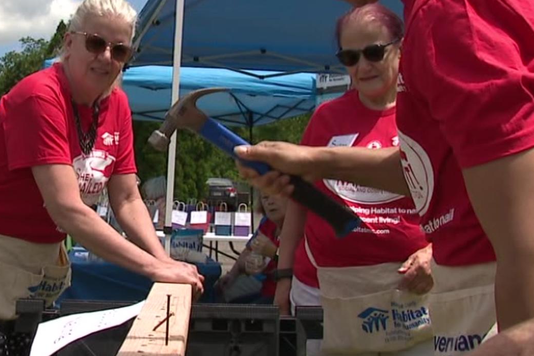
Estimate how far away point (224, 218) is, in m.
9.62
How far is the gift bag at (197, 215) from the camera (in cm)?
933.6
